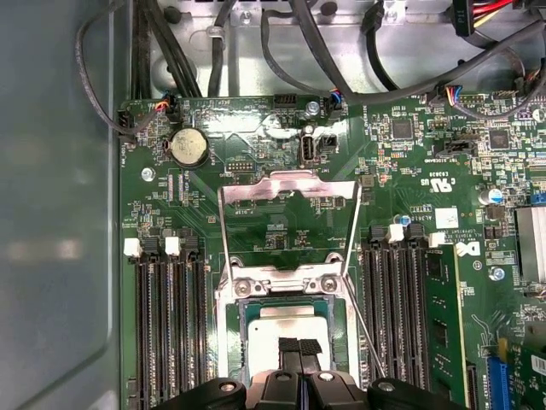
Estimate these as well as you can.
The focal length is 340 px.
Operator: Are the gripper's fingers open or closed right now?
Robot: Closed, or nearly so
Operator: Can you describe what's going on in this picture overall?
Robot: A black gripper reaches in from the bottom edge toward a metal-framed processor socket on a green circuit board. Banks of dark memory slots flank the socket, and black cables run across the metal chassis at the top. A plain grey surface fills the left side.
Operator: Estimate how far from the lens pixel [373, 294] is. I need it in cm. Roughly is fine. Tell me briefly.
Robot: The z-distance from the camera to pixel [373, 294] is 19 cm.
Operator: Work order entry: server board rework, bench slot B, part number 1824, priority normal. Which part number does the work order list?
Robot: 1824
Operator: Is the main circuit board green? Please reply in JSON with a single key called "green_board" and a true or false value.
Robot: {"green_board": true}
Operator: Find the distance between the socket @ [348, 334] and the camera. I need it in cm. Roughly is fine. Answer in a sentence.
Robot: Looking through the camera, the socket @ [348, 334] is about 18 cm away.
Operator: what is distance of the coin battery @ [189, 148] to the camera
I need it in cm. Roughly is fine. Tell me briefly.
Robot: The scene depth at the coin battery @ [189, 148] is 19 cm.
